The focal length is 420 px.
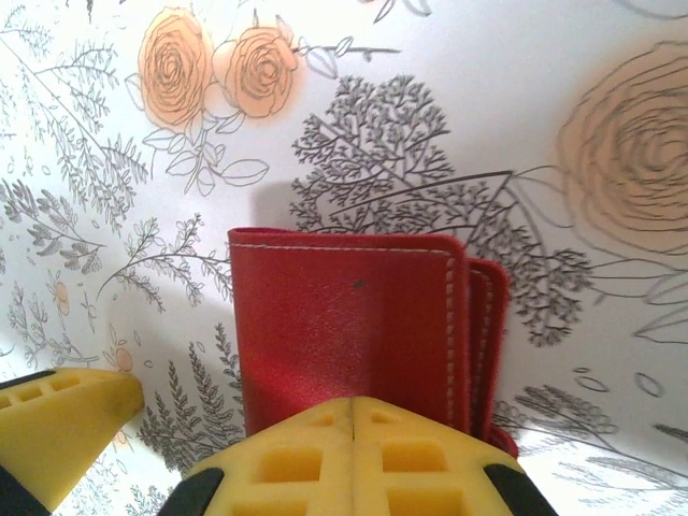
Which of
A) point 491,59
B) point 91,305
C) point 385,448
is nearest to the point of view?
point 385,448

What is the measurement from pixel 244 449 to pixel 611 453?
79mm

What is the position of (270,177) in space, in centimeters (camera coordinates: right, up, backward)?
(-2.4, 2.5, -13.0)

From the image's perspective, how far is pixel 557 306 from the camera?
0.304 ft

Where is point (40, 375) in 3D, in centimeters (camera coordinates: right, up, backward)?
(-13.1, -5.0, -17.7)

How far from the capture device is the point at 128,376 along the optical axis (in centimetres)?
18.9

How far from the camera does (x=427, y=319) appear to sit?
0.287 feet

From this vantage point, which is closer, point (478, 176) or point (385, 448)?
point (385, 448)

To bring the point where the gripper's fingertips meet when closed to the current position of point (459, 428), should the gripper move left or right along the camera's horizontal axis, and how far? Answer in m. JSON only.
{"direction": "right", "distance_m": 0.023}

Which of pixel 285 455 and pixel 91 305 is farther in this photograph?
pixel 91 305

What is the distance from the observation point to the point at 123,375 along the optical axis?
188 mm

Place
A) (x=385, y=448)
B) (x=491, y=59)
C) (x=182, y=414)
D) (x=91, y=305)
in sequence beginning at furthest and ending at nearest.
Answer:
(x=91, y=305), (x=182, y=414), (x=491, y=59), (x=385, y=448)

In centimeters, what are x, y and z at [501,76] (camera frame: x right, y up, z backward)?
(3.4, 4.0, -9.1)

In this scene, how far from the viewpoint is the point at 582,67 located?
83 mm

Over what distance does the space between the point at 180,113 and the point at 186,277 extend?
0.06m

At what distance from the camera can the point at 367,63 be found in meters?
0.11

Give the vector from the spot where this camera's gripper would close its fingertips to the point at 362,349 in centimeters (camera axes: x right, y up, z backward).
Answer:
(0.2, 1.5, -0.1)

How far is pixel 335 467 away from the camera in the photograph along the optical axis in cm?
6.4

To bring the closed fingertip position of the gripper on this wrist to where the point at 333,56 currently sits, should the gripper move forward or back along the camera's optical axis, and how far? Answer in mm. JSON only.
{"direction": "forward", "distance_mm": 19}

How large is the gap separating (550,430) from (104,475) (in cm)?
22.9

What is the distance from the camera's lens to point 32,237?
224mm

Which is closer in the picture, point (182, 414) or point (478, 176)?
point (478, 176)

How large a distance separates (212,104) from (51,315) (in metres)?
0.17

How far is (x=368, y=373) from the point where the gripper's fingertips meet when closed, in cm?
1.0

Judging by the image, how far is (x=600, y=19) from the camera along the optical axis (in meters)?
0.08

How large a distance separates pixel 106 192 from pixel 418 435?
16.9 cm

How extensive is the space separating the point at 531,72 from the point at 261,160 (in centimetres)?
7.9
